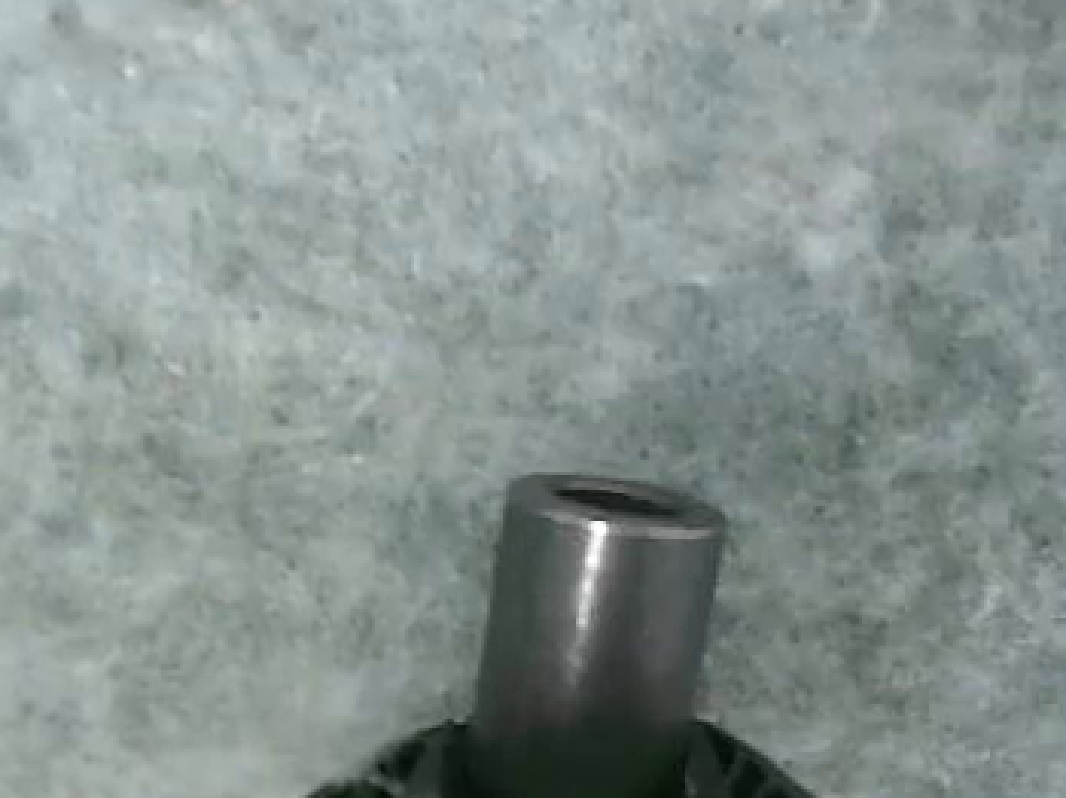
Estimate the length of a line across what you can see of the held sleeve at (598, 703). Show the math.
Real span ≈ 2.0 cm
Edges: (475, 685), (695, 718)
Span in the image = √((695 − 475)² + (718 − 685)²) = 222 px
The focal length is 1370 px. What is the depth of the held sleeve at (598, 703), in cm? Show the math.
Distance from the camera = focal length × real span ÷ span in the image = 1370 × 2.0 ÷ 222 = 12.3 cm
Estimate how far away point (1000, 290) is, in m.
0.146
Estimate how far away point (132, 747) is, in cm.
13.2
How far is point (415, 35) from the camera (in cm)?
13.6
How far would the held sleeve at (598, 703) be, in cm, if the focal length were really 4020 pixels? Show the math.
Distance from the camera = focal length × real span ÷ span in the image = 4020 × 2.0 ÷ 222 = 36.2 cm
